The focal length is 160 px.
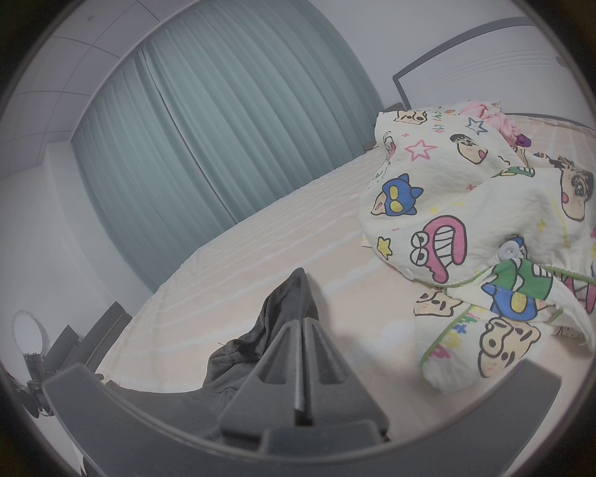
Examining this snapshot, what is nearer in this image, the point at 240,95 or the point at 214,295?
the point at 214,295

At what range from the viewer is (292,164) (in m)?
1.255

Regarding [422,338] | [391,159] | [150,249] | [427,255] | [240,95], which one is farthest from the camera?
[150,249]

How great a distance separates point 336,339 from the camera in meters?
0.116

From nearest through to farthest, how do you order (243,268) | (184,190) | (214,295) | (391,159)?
(391,159) → (214,295) → (243,268) → (184,190)

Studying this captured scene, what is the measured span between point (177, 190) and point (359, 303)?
5.558 feet

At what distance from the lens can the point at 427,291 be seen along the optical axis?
10.4 cm

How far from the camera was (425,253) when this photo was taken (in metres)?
0.098

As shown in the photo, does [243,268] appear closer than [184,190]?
Yes

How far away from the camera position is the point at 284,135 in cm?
116.2

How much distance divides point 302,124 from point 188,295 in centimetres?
136.7

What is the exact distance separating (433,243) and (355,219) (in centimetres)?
18.0

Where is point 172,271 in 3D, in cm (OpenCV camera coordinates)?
(-146.9, 37.8, 156.4)

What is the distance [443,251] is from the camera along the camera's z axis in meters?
0.085

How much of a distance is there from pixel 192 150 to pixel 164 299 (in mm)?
1249

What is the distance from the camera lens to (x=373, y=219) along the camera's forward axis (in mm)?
162

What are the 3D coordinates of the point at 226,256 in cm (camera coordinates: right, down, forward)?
(-23.3, 5.9, 49.5)

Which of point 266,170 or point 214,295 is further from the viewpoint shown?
point 266,170

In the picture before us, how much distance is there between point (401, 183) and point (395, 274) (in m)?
0.085

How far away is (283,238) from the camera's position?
37.1 cm

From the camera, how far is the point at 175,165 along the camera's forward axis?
1157 millimetres

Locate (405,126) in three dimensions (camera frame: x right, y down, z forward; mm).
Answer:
(115, -120, 130)

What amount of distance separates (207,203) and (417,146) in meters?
1.528
